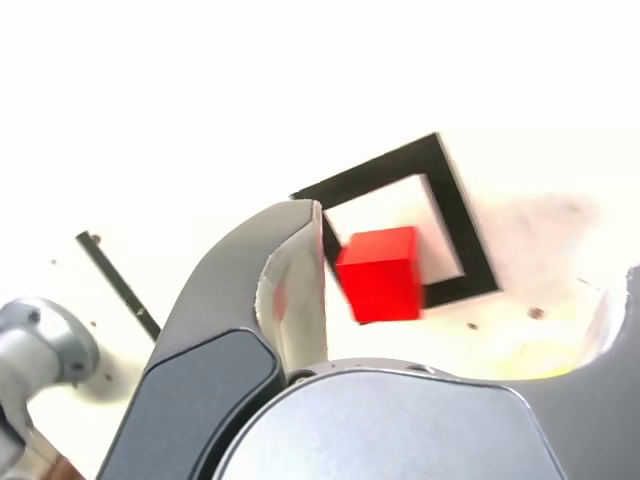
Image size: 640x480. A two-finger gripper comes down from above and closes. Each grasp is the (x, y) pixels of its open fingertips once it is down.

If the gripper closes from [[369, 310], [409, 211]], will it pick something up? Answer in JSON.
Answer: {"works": true}

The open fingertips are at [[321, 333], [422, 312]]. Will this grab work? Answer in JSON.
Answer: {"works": false, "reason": "slips"}

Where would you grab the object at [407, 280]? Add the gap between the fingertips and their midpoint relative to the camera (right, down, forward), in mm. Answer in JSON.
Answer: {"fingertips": [[332, 272], [444, 238]], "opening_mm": 73, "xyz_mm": [41, 10, 237]}

